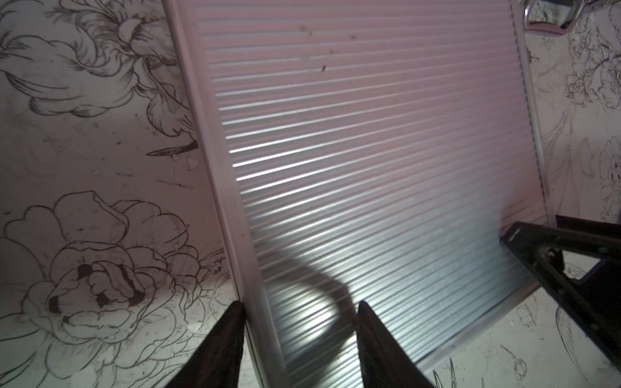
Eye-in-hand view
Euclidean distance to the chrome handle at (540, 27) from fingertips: 0.373 metres
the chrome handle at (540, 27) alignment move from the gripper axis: 0.266 metres to the right / 0.129 metres up
